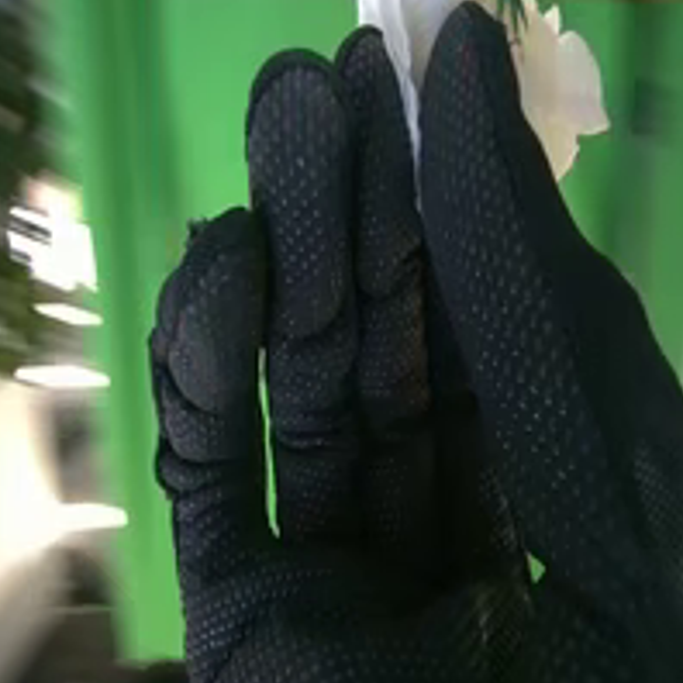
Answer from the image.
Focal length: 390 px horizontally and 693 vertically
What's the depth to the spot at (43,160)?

224.6 centimetres

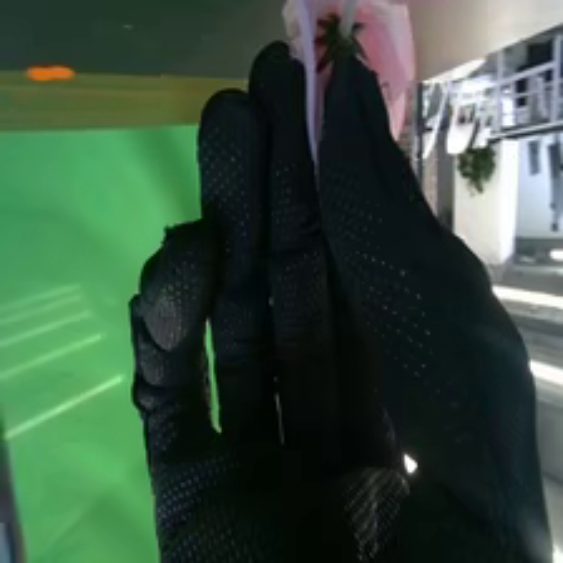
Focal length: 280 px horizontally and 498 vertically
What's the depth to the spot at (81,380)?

99.7 centimetres

